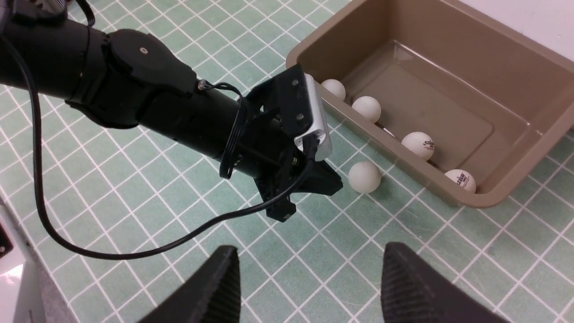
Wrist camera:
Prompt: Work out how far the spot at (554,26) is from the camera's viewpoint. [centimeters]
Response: 46.6 centimeters from the camera.

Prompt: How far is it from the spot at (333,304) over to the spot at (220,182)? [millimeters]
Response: The distance is about 219 millimeters.

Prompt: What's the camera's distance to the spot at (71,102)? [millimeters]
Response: Looks like 296 millimeters.

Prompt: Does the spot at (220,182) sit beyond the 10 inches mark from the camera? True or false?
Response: true

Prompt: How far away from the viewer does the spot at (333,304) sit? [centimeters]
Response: Somewhere near 45.8 centimeters.

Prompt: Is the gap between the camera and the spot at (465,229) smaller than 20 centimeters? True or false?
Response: false

